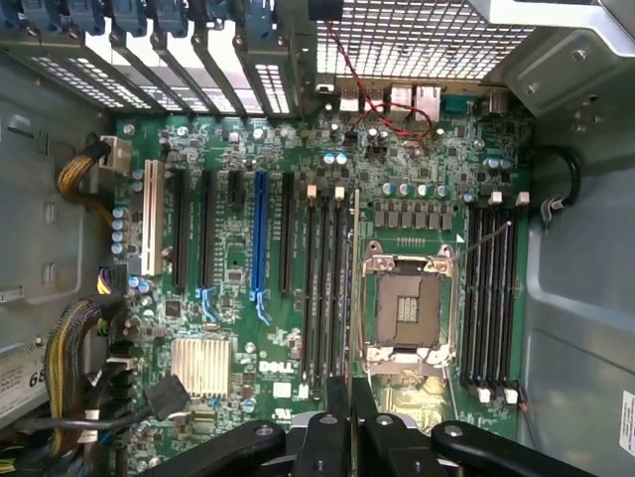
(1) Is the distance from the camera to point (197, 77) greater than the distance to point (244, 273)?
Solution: No
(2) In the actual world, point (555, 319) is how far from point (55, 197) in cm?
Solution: 34.2
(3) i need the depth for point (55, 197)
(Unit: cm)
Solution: 24.7
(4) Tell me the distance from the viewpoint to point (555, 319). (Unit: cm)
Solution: 26.7
